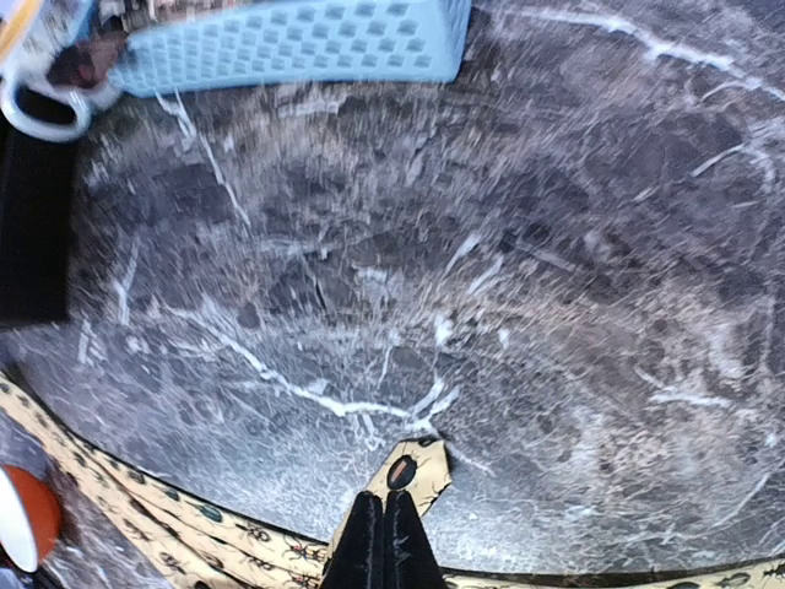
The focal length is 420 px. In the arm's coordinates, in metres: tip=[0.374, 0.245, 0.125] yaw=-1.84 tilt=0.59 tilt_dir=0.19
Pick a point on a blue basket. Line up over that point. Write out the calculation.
Blue basket: at (285, 39)
Spot straight below the gripper: (448, 414)
Error right in the image ~ -0.071 m
Error up in the image ~ 0.191 m
Image right, in the arm's axes = (cos(yaw), sin(yaw)) = (cos(-1.84), sin(-1.84)) = (-0.266, -0.964)
Image up, in the arm's axes = (-sin(yaw), cos(yaw)) = (0.964, -0.266)
Move = error right * image right + error up * image up = -0.071 * (-0.266, -0.964) + 0.191 * (0.964, -0.266) = (0.203, 0.018) m
Goal = tip + move = (0.374, 0.245) + (0.203, 0.018) = (0.577, 0.263) m
Distance to move = sqrt(0.203**2 + 0.018**2) = 0.204 m
Lined up before moving (within 0.02 m)? 0.204 >= 0.02, so no
